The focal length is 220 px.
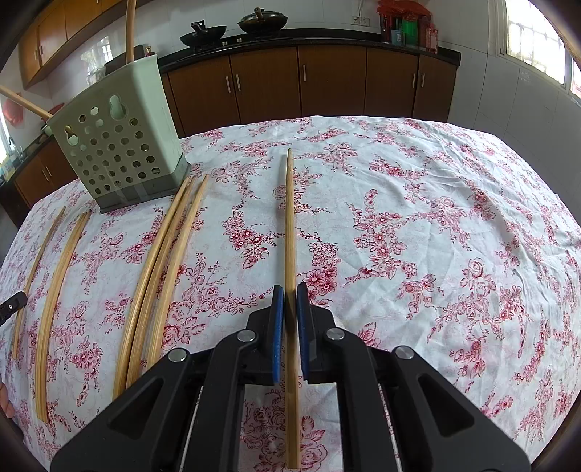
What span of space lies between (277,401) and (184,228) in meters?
0.139

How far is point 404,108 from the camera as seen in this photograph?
1188 mm

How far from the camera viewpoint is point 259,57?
3.016ft

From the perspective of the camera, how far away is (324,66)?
99.1 centimetres

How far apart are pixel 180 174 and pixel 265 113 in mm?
1189

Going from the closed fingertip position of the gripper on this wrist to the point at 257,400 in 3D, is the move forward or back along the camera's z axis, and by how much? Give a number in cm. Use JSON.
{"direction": "back", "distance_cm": 3.9}

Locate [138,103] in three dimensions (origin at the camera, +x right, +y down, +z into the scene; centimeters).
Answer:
(-12.4, -10.9, 12.8)

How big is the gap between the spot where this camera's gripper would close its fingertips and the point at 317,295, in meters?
0.015

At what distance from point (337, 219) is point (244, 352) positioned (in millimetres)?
122

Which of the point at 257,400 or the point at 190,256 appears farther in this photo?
the point at 190,256

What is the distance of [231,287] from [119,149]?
16.9cm

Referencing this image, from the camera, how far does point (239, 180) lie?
208 millimetres

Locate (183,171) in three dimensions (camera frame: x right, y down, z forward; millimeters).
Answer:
(-116, -70, 217)

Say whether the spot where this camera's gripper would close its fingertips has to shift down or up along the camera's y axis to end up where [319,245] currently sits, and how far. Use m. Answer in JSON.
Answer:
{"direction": "up", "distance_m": 0.030}

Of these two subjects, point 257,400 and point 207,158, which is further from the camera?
point 207,158

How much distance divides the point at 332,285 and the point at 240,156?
182 millimetres

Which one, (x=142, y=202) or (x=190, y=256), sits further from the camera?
(x=142, y=202)

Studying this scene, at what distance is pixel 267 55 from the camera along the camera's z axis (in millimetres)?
913

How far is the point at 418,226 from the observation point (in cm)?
15.6

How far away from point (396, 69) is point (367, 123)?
4.008 ft

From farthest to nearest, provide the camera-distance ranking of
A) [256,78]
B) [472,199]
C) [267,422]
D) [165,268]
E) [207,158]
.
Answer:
[256,78], [207,158], [472,199], [165,268], [267,422]

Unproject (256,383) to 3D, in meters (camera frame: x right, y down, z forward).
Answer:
(-0.012, 0.052, 0.066)

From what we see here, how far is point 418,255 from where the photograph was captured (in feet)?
0.456

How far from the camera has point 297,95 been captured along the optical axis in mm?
1125

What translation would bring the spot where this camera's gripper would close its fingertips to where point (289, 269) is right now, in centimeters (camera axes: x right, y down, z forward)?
(-0.2, -1.6, 0.7)

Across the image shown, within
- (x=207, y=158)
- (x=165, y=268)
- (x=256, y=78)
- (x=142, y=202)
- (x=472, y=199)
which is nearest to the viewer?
(x=165, y=268)

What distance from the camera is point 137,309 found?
12.1 centimetres
